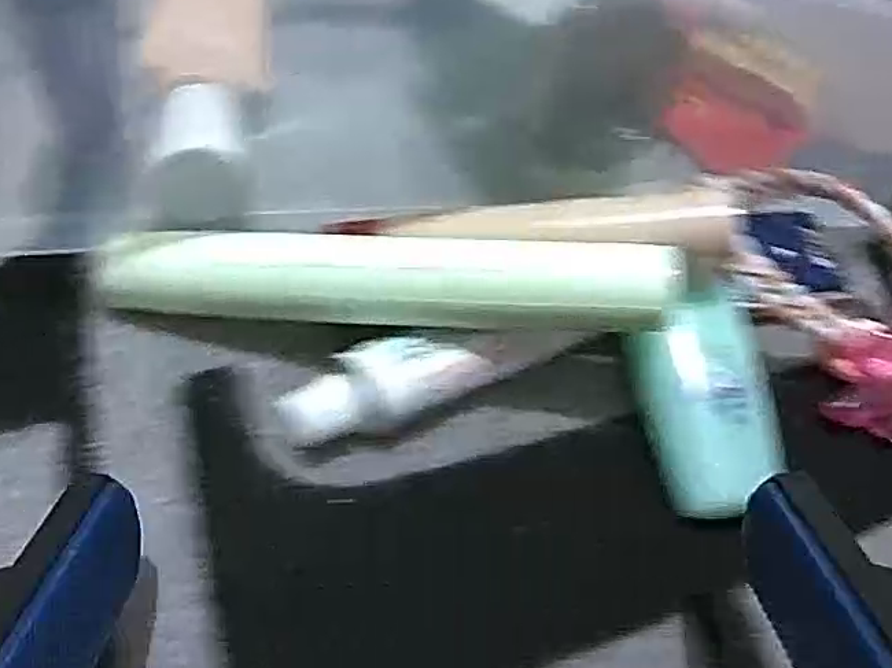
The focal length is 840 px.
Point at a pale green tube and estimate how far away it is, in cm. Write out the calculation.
Pixel: (453, 283)
Edge pixels: (388, 325), (391, 236)
Size in pixels = sqrt((391 - 388)^2 + (325 - 236)^2) = 89 px
True size ≈ 1.6 cm
Depth = focal length * true size / size in pixels = 840 * 1.6 / 89 = 15.1 cm
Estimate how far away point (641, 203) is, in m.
0.158
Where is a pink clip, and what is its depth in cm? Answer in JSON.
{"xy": [888, 364], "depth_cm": 16.9}
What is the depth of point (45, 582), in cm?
8.5
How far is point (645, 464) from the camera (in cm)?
15.6
